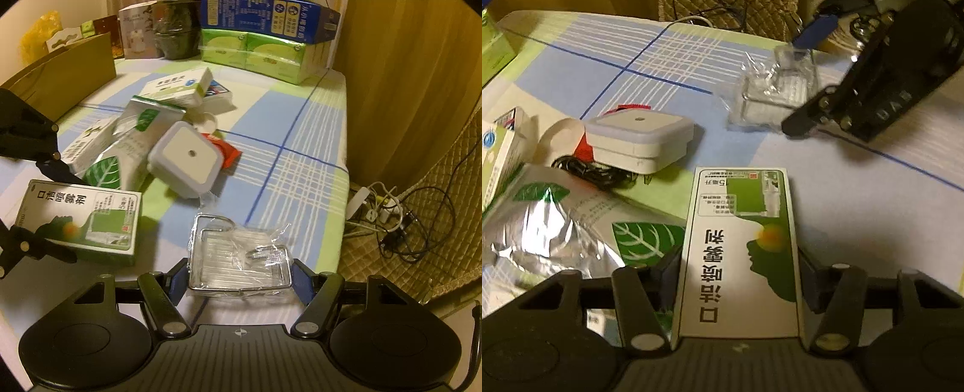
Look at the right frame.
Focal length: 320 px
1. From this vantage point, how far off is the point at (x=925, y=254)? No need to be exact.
I'd say 17 cm.
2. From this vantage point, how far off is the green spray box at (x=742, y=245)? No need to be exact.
I'd say 14 cm.
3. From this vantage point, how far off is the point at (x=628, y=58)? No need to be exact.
I'd say 31 cm.
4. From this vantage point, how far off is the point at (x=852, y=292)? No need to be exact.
I'd say 8 cm.
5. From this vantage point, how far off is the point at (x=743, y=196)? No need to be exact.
I'd say 16 cm.
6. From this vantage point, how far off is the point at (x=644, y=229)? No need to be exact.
I'd say 18 cm.
